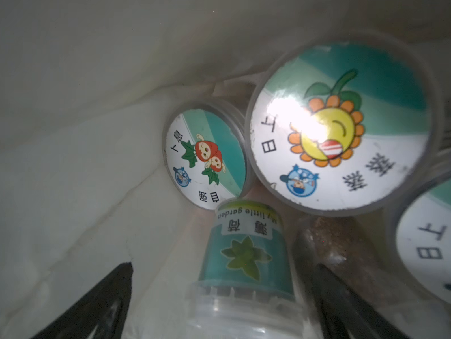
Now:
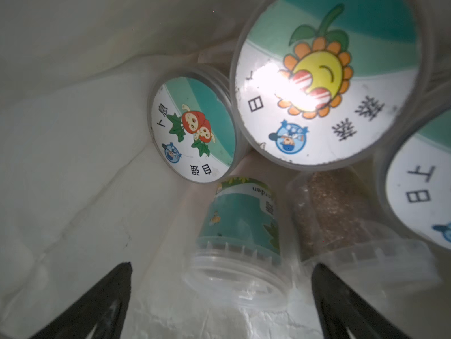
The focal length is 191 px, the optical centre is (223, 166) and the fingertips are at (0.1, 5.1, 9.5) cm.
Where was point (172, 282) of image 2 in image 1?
[169, 310]
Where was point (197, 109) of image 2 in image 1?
[211, 140]
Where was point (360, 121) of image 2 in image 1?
[370, 175]
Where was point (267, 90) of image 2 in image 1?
[281, 136]
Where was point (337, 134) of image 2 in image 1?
[347, 185]
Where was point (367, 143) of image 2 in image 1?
[376, 196]
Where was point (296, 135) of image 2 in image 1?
[307, 180]
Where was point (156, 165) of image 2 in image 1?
[166, 186]
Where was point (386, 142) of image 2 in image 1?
[396, 198]
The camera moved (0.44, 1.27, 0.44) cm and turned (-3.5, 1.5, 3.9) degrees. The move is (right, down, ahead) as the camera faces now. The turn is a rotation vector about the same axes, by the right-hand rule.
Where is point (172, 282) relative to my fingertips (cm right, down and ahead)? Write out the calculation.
Match in image 1: (169, 310)
Lens distortion: small, but non-square pixels can throw off triangulation
Depth by eye ≈ 13.5 cm
Right of the camera ≈ -3.6 cm
Down from the camera ≈ 7.6 cm
Offset = (right, down, depth) - fingertips = (-3.6, 7.6, 13.5) - (0.1, 5.1, 9.5) = (-3.7, 2.5, 4.0) cm
Between the fingers? no
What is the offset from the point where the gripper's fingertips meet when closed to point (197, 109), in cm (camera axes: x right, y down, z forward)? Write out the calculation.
Match in image 1: (211, 140)
Lens distortion: small, but non-square pixels can throw off triangulation
Depth by eye ≈ 13.0 cm
Right of the camera ≈ -1.8 cm
Down from the camera ≈ -3.6 cm
Offset = (right, down, depth) - fingertips = (-1.8, -3.6, 13.0) - (0.1, 5.1, 9.5) = (-1.9, -8.7, 3.5) cm
Between the fingers? no
